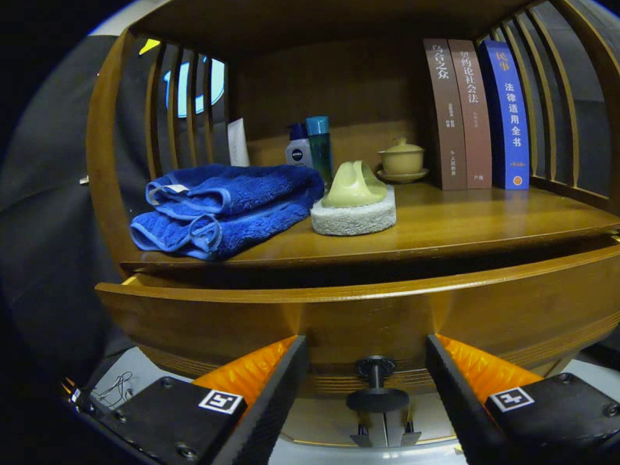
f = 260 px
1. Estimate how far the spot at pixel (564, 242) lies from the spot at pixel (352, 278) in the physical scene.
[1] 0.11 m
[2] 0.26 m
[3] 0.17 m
3
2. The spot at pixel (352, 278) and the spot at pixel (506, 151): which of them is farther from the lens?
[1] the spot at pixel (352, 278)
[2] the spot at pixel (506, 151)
2
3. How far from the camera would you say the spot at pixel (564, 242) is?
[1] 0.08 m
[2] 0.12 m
2
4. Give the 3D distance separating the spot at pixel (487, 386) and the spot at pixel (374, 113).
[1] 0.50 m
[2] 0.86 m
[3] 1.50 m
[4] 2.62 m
1
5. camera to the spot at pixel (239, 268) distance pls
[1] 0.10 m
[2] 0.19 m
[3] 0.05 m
2
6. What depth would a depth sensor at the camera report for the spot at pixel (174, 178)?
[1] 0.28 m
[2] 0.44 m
1
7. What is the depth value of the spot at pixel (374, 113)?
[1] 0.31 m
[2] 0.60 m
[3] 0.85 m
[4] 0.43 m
4
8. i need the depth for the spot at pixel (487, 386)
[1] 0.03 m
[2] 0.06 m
2
